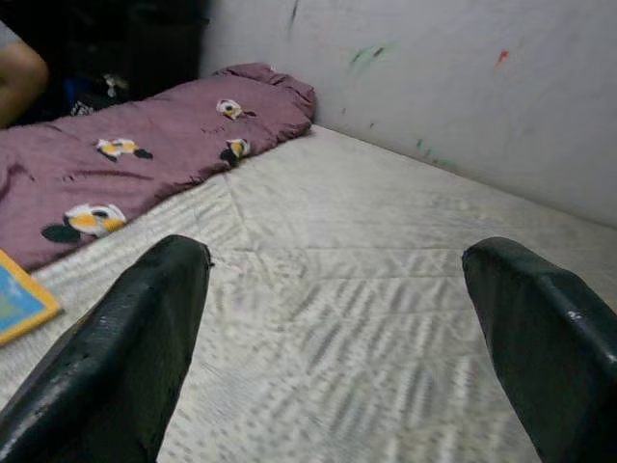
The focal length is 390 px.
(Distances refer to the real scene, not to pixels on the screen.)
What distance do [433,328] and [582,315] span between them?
2.090 feet

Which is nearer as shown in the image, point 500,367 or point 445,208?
point 500,367

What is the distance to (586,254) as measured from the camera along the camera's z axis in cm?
103.3

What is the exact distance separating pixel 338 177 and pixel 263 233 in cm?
39.9

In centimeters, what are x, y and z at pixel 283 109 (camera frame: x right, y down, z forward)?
(-8.8, -41.0, 134.6)

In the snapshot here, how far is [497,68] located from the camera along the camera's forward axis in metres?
1.22

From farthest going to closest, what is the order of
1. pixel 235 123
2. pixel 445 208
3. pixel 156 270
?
pixel 235 123, pixel 445 208, pixel 156 270

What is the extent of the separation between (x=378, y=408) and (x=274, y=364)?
14.7 cm

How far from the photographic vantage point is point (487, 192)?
1273 mm

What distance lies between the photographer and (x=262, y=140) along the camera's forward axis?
1.19 meters

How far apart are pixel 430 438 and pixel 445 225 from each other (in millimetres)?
618

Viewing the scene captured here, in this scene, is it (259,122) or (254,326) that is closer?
(254,326)

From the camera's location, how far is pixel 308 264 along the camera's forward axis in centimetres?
74.1

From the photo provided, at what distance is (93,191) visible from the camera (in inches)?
30.16

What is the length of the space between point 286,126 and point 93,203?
2.312 feet

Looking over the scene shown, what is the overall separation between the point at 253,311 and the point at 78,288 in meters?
0.26

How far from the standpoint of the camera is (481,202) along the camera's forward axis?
119.0 centimetres

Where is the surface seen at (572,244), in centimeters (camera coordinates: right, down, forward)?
(71.0, 3.9, 106.9)

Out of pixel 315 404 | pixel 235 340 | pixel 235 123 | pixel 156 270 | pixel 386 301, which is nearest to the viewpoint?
pixel 156 270

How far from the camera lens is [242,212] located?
0.85 meters

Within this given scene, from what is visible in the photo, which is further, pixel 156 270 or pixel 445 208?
pixel 445 208

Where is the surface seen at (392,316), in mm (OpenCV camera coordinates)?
(140, 146, 667)

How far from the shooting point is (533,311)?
0.07 metres
